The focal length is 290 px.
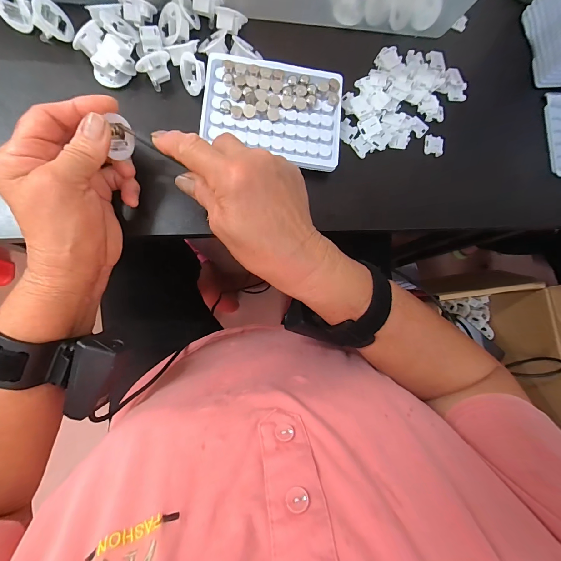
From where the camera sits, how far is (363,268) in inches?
9.58

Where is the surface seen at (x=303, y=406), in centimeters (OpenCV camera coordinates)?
(1.7, 9.3, 21.5)

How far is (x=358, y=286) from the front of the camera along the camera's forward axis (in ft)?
0.742

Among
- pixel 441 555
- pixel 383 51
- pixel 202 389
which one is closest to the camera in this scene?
pixel 441 555

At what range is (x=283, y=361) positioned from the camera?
29.1 cm

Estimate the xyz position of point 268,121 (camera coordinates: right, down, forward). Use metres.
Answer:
(-0.011, -0.150, 0.275)

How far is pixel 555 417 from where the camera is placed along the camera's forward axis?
52.8 cm

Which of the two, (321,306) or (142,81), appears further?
(142,81)

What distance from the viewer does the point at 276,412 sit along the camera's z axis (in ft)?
0.687

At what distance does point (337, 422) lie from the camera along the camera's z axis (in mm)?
203

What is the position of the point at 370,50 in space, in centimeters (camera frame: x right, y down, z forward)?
(9.7, -25.0, 31.6)

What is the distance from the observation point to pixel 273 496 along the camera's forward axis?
0.165 metres

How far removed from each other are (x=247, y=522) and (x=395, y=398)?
135 millimetres

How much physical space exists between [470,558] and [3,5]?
20.41 inches

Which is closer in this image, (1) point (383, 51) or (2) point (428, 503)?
(2) point (428, 503)

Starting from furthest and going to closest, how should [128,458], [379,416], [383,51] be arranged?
[383,51] > [379,416] > [128,458]

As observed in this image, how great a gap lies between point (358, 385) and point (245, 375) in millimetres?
98

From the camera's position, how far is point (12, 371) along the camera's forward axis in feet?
0.657

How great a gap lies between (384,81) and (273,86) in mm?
122

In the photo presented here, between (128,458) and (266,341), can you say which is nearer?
(128,458)

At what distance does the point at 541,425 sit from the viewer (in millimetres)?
224

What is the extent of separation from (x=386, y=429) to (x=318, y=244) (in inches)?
5.41

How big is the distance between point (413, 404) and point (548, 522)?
8.8 centimetres
